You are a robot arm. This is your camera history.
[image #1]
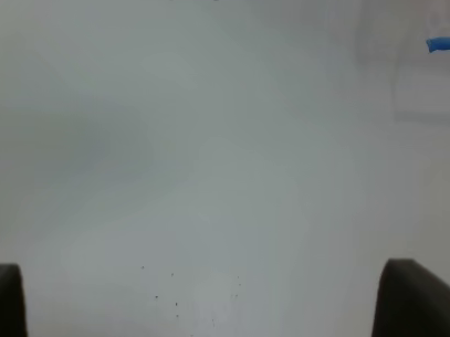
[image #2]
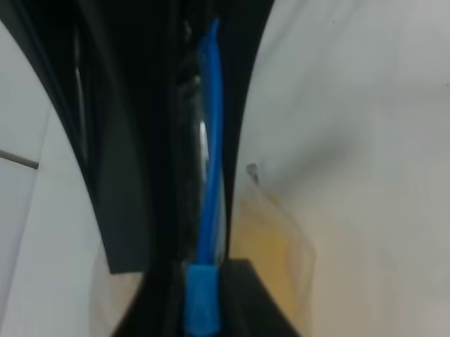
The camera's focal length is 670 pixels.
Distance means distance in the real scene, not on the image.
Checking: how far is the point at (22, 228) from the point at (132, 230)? 39.5 cm
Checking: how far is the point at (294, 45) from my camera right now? 33.9 cm
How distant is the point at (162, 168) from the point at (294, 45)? 23.2 cm
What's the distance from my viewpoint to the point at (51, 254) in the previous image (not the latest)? 38.1 cm
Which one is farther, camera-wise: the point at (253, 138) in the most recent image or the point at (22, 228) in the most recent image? the point at (22, 228) in the most recent image
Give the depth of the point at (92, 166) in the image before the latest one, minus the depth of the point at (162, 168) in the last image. 28.9 cm
